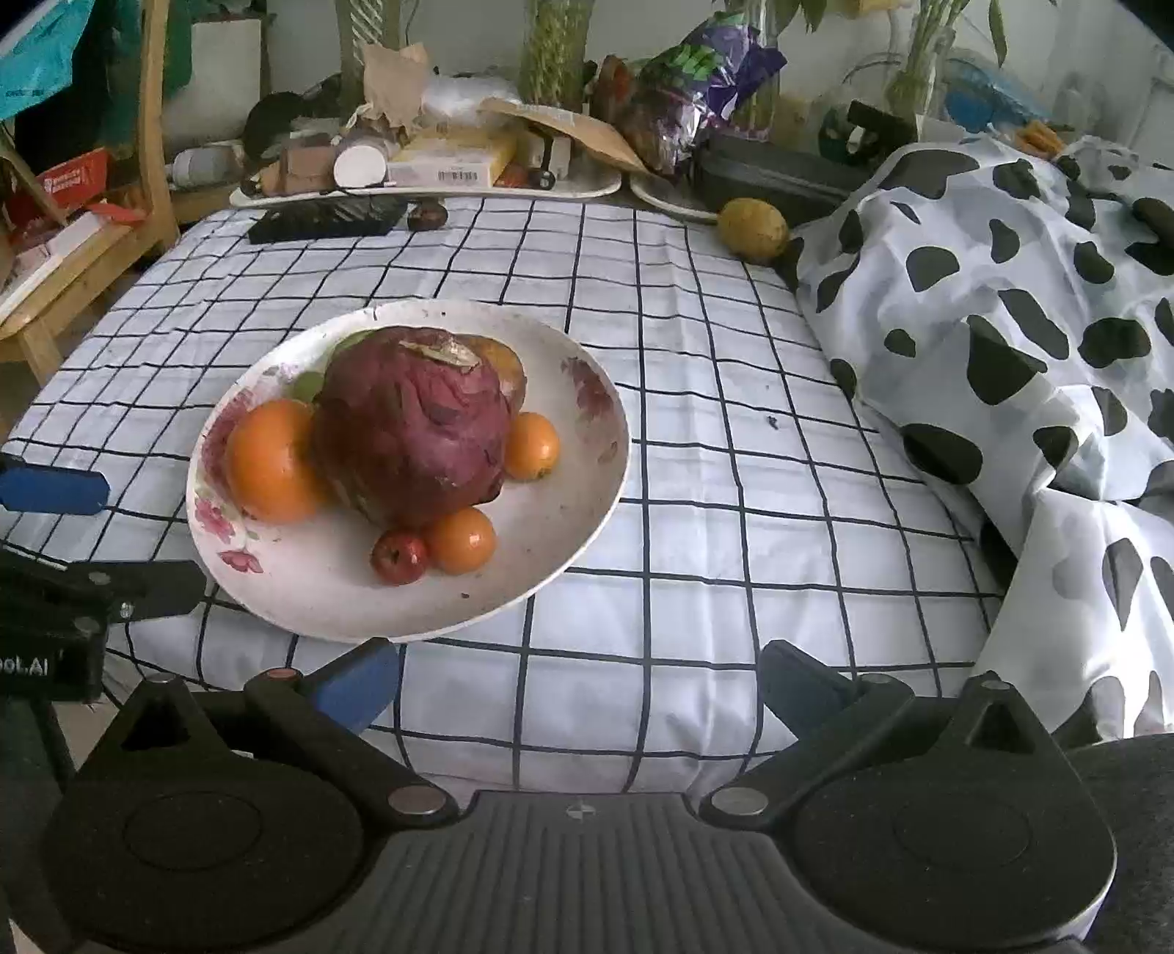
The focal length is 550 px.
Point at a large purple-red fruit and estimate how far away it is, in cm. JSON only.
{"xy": [413, 415], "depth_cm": 17.0}
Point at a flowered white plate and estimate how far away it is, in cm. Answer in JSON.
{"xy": [307, 577], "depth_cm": 20.5}
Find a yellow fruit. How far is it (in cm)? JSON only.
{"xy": [752, 227], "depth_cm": 39.4}
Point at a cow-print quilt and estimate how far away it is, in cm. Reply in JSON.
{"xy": [988, 296], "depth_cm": 29.6}
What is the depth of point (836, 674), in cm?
9.7
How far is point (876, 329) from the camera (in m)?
0.32
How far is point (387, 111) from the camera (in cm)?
42.3
